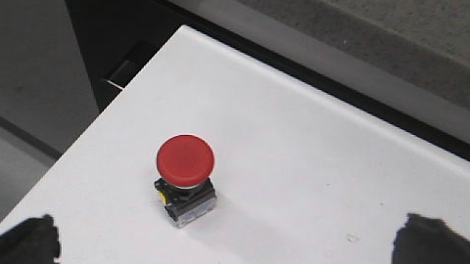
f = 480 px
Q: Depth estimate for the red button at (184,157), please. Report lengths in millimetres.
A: 313 millimetres.
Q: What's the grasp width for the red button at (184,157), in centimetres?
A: About 3.7 centimetres, judging by the image.
